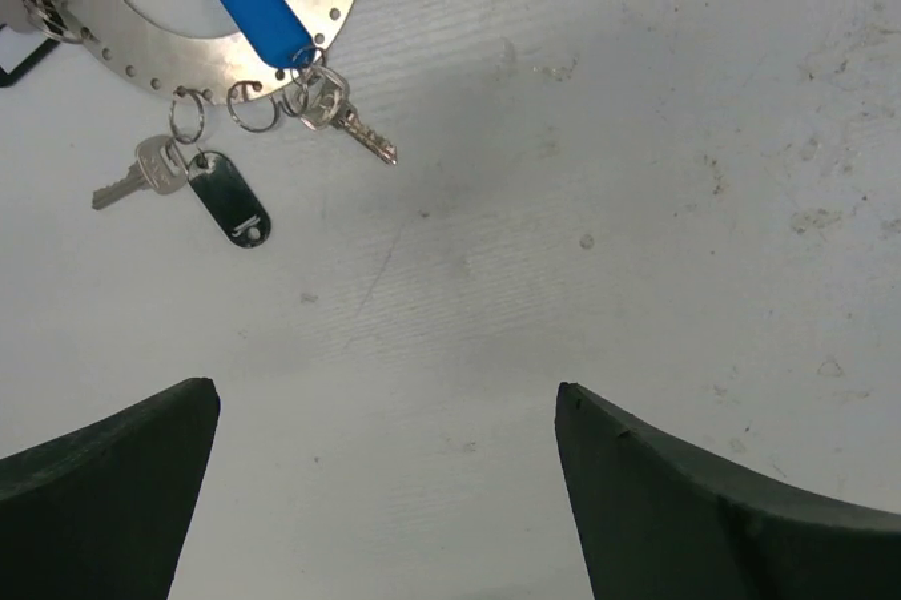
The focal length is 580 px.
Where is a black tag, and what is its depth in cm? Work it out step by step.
Position in the image: (230, 198)
Edge pixels: (198, 155), (261, 243)
Apparent size = √((261 − 198)² + (243 − 155)²) = 108 px
Actual size ≈ 4.9 cm
Distance = focal length × actual size ÷ apparent size = 580 × 4.9 ÷ 108 = 26.3 cm
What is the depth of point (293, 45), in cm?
23.3
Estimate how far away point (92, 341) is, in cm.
31.0
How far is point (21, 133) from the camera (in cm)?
26.7
